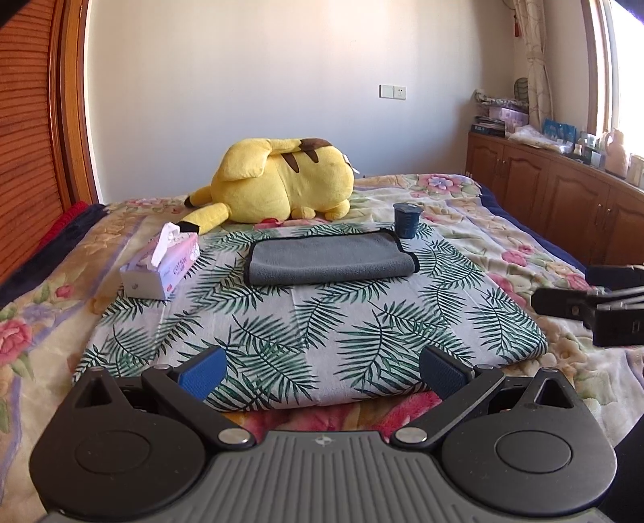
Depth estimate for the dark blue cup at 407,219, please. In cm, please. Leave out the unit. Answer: 61
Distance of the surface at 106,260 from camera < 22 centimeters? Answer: No.
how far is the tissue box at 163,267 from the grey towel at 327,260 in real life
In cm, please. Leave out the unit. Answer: 27
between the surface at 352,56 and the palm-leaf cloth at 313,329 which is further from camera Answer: surface at 352,56
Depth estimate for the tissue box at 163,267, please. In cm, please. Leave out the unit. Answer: 41
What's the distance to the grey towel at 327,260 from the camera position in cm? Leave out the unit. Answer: 52
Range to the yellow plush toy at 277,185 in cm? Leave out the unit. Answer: 72
